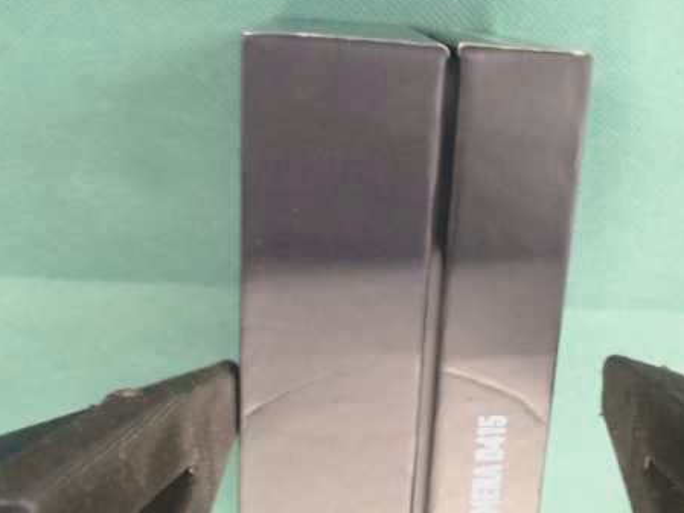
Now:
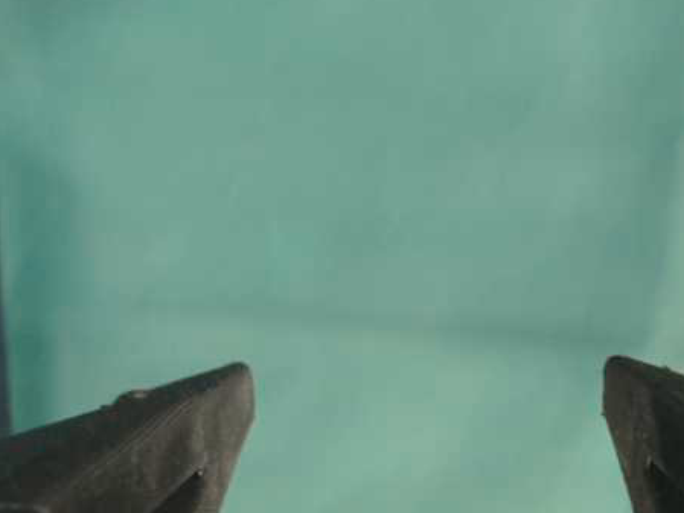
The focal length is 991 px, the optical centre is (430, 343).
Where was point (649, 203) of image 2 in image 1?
out of view
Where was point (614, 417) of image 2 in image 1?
on the gripper
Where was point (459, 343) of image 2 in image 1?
out of view
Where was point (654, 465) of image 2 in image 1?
on the gripper
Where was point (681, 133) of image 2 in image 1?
out of view
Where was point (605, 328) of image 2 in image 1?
out of view
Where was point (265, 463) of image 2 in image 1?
out of view
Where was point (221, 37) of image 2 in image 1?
out of view
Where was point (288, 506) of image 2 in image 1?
out of view
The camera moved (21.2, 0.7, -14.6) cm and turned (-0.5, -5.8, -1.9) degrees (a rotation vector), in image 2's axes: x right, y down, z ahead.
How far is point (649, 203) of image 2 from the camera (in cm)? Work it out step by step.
Same point in image 1: out of view, so can't triangulate
Depth by eye ≈ 37.8 cm
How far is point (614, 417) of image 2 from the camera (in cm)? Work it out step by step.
Same point in image 1: it moves with the camera, so can't triangulate
Depth by eye ≈ 15.9 cm
